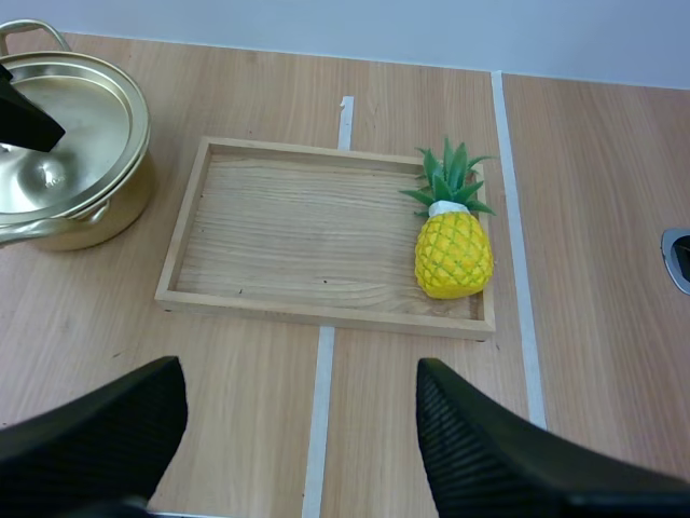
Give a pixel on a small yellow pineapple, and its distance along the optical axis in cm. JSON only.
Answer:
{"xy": [451, 239], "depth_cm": 30.3}

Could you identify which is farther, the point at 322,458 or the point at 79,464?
the point at 322,458

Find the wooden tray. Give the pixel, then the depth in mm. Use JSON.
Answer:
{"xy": [268, 243], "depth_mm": 357}

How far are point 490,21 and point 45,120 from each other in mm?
404

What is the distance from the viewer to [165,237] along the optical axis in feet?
1.19

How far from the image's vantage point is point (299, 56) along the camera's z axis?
1.526ft

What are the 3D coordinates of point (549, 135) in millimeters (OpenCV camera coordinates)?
(211, -134, 435)

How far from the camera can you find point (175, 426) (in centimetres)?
11.1

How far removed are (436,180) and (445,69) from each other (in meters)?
0.22

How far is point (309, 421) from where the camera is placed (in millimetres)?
307

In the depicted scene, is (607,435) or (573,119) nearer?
(607,435)

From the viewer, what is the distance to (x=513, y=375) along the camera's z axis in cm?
33.0

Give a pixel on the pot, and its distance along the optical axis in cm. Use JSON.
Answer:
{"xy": [64, 150], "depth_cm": 30.7}

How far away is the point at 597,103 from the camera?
18.05 inches

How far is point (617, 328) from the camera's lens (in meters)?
0.35

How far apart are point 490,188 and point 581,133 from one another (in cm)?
13.3

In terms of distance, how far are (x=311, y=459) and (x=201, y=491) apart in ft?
0.25

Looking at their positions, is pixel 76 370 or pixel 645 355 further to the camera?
pixel 645 355

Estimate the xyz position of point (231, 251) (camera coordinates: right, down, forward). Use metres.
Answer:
(-0.098, -0.009, 0.352)

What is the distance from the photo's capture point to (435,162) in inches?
13.13
